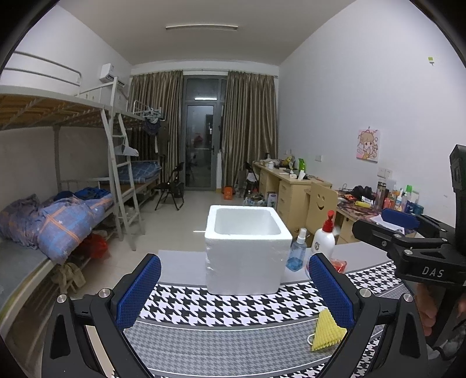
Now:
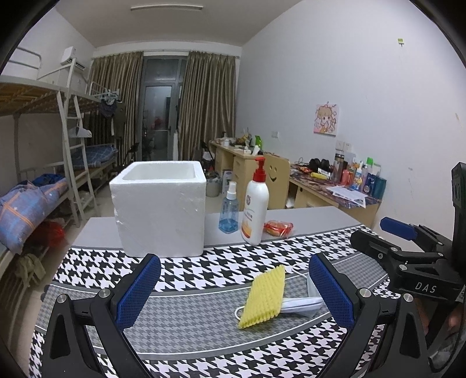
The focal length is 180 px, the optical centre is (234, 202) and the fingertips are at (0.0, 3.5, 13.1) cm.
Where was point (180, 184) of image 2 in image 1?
[272, 241]
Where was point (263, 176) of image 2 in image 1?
[331, 227]
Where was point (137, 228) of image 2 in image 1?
[226, 273]
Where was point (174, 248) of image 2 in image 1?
[255, 287]
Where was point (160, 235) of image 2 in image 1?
[245, 278]
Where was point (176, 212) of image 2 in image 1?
[265, 261]
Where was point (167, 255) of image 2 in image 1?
[247, 293]
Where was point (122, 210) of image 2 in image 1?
[215, 259]
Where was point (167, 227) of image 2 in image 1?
[254, 272]
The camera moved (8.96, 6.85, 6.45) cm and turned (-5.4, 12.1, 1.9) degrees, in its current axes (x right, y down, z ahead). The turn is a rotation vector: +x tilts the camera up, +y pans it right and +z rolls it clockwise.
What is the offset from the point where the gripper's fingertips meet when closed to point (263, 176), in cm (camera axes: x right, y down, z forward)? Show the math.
Match in image 1: (331, 227)
Lens distortion: too large to triangulate
Depth ≈ 36.3 cm
Right of the camera ≈ 5.9 cm
Down from the camera ≈ -5.4 cm
From the fingertips = (right, down, depth) − fingertips = (5.9, -5.4, 36.3) − (0.0, 3.5, 13.1) = (5.9, -8.9, 23.2) cm
If I closed now, would that point be between the fingertips? no
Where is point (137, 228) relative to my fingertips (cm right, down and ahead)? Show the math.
Match in image 1: (226, 273)
Lens distortion: too large to triangulate
Depth ≈ 28.9 cm
Right of the camera ≈ -17.5 cm
Down from the camera ≈ 4.7 cm
From the fingertips = (right, down, depth) − fingertips = (-17.5, 4.7, 28.9) − (0.0, 3.5, 13.1) = (-17.5, 1.2, 15.8) cm
If I closed now, would that point be between the fingertips? no
